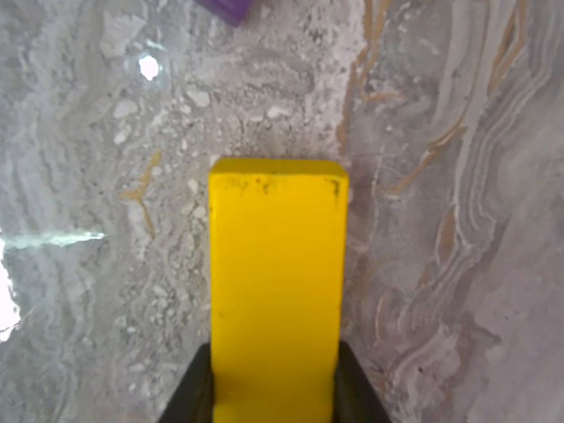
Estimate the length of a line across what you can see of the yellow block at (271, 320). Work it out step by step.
Real size: about 2.9 cm
Edges: (211, 320), (339, 320)
Apparent size = 339 - 211 = 128 px
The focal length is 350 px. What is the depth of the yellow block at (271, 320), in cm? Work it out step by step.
Depth = focal length * real size / apparent size = 350 * 2.9 / 128 = 7.9 cm
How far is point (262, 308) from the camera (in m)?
0.078
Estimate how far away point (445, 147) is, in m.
0.096
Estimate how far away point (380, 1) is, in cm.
8.5
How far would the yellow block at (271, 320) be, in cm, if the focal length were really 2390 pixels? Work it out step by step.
Depth = focal length * real size / apparent size = 2390 * 2.9 / 128 = 54.1 cm
